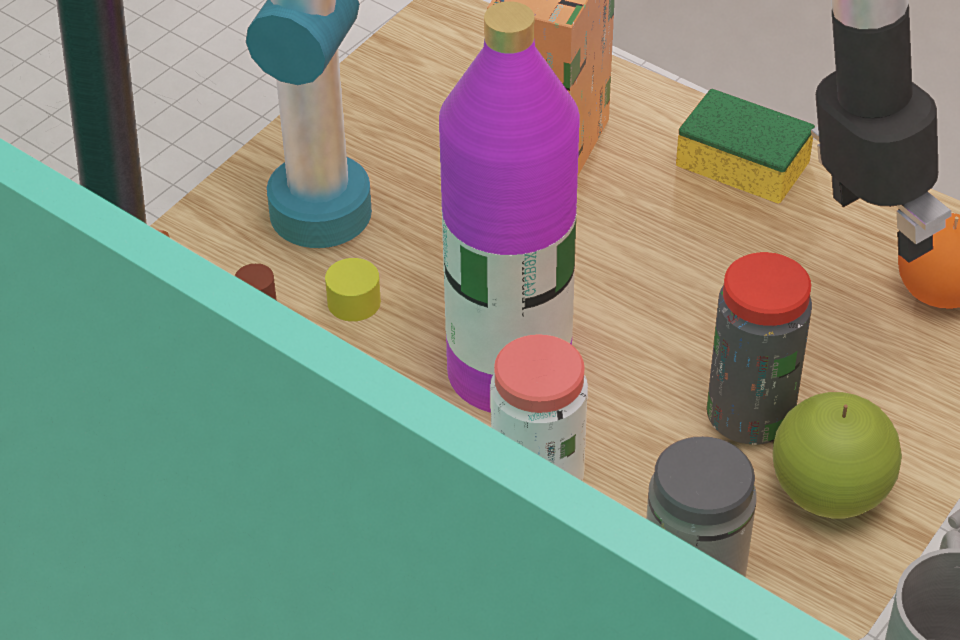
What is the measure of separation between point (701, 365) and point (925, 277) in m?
0.170

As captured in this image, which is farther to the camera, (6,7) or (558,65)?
(6,7)

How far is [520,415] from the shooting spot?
127.3 cm

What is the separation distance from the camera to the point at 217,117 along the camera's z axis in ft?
5.310

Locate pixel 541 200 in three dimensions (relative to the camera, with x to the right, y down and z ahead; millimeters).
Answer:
(38, -75, 1256)

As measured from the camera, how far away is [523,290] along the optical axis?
1.308 metres

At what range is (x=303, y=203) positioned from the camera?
58.87 inches

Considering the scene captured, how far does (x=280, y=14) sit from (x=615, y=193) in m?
0.323

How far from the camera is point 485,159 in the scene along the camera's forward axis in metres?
1.229

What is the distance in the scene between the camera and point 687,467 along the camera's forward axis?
1.230m

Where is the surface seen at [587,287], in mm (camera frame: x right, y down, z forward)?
(79, -24, 1481)

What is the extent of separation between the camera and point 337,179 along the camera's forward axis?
4.881ft

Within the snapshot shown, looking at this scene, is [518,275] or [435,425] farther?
[518,275]

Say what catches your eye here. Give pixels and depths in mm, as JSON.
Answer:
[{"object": "cylinder", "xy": [353, 289], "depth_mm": 1444}, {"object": "sponge", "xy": [744, 145], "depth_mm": 1529}]

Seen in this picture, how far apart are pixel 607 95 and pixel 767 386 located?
0.351 m

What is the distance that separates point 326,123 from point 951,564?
0.542 metres

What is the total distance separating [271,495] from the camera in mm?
901

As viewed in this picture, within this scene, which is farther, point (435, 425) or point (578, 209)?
point (578, 209)
